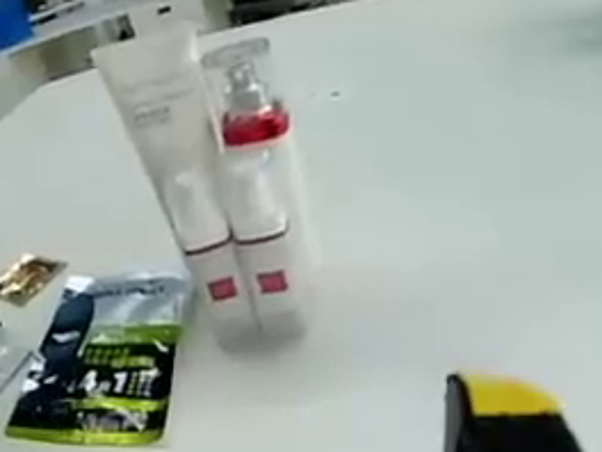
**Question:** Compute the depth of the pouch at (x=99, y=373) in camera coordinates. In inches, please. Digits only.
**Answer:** 11.1

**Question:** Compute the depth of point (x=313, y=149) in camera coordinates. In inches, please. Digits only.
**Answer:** 19.3

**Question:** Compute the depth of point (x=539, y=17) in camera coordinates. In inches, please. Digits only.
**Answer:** 28.5

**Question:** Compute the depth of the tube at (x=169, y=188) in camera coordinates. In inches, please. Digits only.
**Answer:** 9.5

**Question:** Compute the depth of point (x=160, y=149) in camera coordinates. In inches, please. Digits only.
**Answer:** 10.4

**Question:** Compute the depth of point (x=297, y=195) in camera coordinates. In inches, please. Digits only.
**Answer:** 10.7

